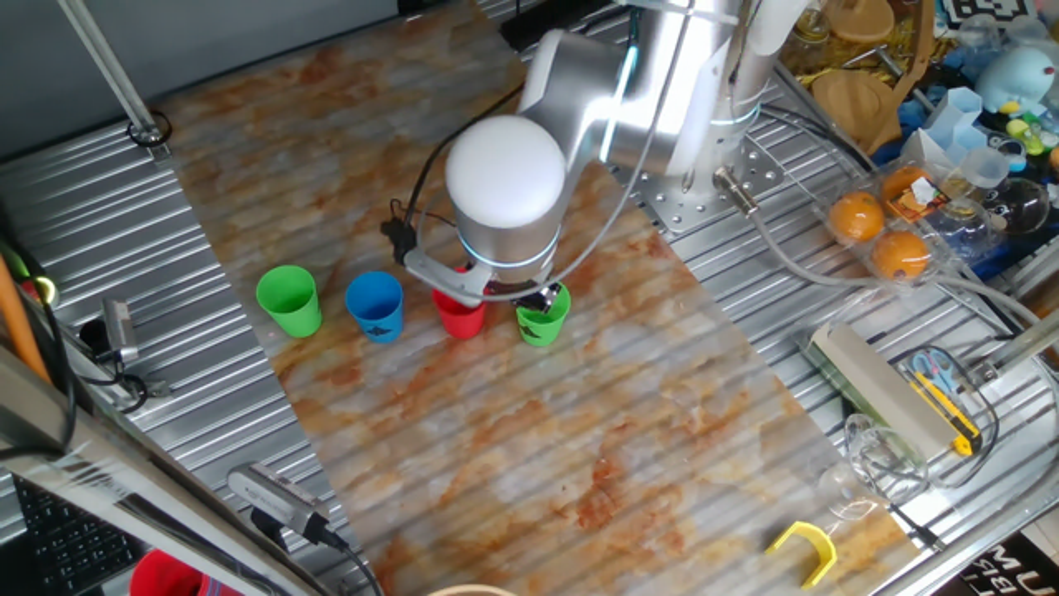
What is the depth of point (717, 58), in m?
0.63
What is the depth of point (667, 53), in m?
0.63
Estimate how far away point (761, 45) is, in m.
0.95
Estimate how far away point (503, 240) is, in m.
0.63
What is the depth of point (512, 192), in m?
0.56
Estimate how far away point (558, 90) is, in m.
0.63
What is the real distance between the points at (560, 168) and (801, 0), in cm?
52.7
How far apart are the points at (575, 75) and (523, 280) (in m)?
0.22
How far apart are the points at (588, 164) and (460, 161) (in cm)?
13.0
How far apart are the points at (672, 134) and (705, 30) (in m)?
0.09
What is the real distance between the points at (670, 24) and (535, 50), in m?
0.12
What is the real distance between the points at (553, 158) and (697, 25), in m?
0.17
